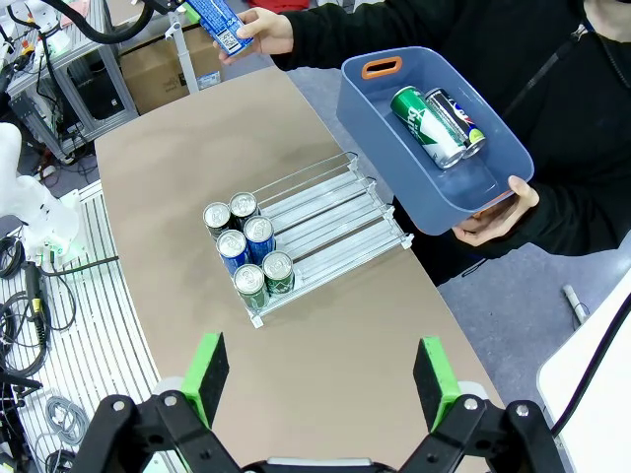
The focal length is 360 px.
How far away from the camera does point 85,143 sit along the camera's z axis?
1.773 metres

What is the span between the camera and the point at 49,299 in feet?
2.641

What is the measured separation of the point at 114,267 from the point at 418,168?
0.801 m

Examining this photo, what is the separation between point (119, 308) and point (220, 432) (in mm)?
428

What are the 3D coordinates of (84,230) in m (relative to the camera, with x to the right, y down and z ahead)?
(-0.675, -0.050, 0.893)

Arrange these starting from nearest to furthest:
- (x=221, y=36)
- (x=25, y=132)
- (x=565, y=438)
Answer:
(x=221, y=36), (x=565, y=438), (x=25, y=132)

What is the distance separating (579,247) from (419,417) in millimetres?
438

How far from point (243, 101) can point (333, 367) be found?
0.721 m

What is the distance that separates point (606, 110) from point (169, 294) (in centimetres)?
87.1

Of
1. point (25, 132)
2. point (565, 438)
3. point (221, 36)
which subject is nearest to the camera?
point (221, 36)

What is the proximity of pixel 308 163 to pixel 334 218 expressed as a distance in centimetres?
16.2

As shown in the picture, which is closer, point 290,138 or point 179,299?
point 179,299

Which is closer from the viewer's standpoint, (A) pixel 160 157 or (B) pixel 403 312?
(B) pixel 403 312

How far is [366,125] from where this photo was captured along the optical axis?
480mm

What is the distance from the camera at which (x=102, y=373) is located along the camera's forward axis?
0.745 m

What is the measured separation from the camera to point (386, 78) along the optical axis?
0.529 m

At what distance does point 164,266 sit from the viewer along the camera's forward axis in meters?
0.726

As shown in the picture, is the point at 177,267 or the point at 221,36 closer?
the point at 221,36

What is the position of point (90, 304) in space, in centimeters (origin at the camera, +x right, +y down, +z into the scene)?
(-59.7, 15.5, 81.0)

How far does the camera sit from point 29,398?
2.261 ft

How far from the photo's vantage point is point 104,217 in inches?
35.69

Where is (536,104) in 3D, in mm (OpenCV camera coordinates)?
(360, -229, 460)

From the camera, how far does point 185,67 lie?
170.6 centimetres
